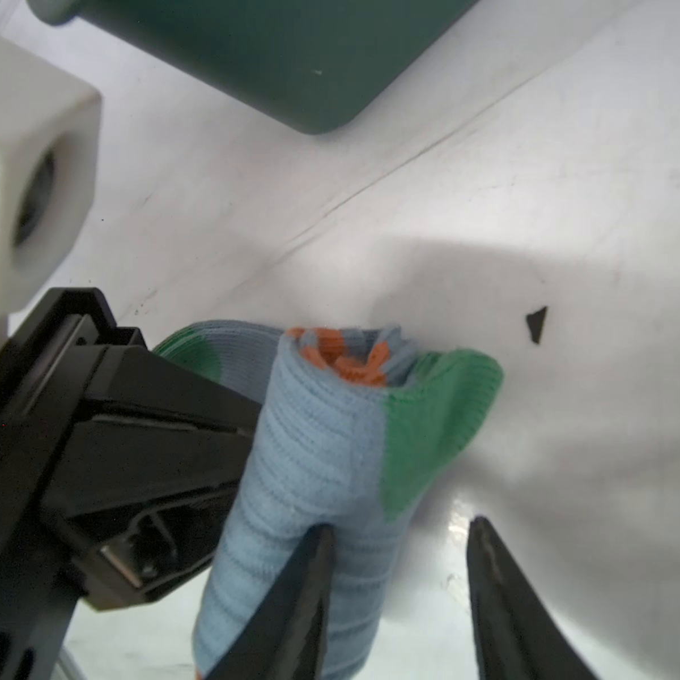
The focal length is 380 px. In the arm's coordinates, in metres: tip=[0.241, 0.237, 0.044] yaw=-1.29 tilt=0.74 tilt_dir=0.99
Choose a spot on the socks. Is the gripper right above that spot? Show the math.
Socks: at (314, 447)
Going straight down, the gripper lands at: (392, 539)
Gap right in the picture: about -0.009 m
Gap up in the picture: about 0.023 m
Picture right, in the arm's axes = (cos(yaw), sin(yaw)) = (cos(-1.29), sin(-1.29)) = (0.277, -0.961)
Picture up, in the arm's axes = (-sin(yaw), cos(yaw)) = (0.961, 0.277)
Move = gap right * picture right + gap up * picture up = -0.009 * (0.277, -0.961) + 0.023 * (0.961, 0.277) = (0.020, 0.015) m
Target = tip + move = (0.241, 0.237) + (0.020, 0.015) = (0.261, 0.252) m
Length of the move = sqrt(0.020^2 + 0.015^2) = 0.025 m
Lined up (within 0.02 m)? 0.025 >= 0.02, so no
